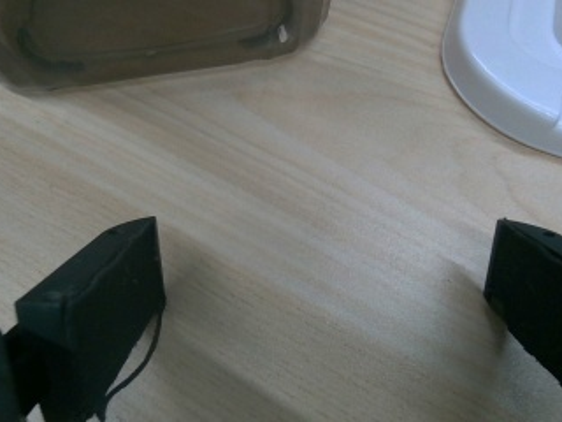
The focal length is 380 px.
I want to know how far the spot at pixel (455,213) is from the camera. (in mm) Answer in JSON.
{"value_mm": 111}
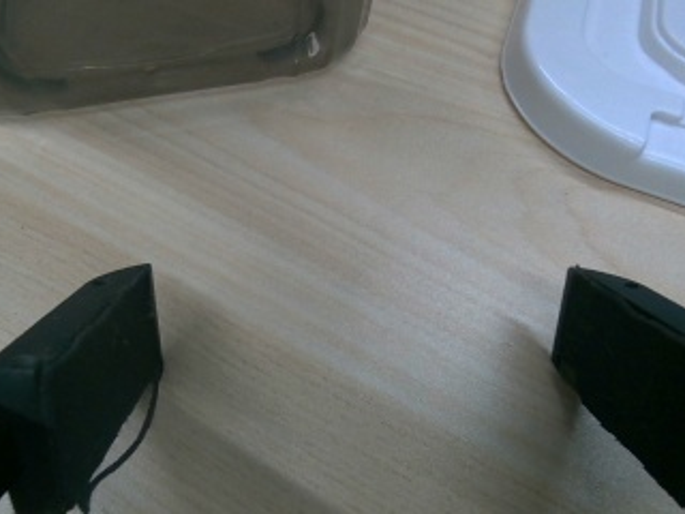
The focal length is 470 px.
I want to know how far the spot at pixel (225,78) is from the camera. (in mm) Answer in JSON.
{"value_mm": 138}
